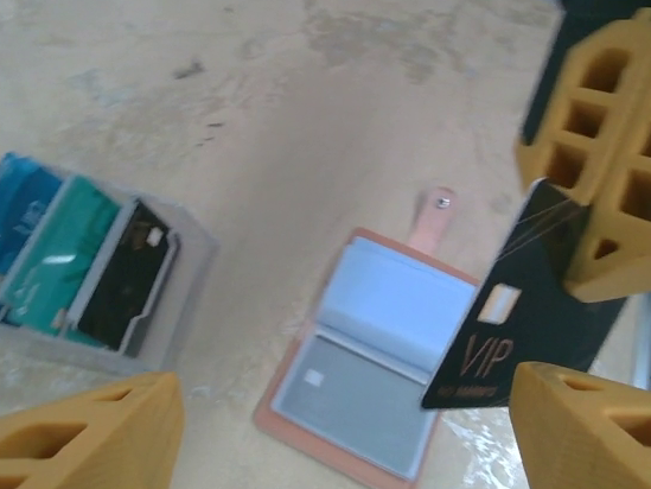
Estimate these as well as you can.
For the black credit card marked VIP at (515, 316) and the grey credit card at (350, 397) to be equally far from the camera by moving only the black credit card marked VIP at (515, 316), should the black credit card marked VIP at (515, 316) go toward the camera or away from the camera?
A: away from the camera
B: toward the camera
A: away from the camera
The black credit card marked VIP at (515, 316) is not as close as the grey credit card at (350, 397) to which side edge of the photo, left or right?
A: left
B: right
A: left
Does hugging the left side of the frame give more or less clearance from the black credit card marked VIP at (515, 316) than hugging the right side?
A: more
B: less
A: more
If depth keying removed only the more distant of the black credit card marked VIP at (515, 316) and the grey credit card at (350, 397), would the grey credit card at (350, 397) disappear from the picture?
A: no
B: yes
B: yes
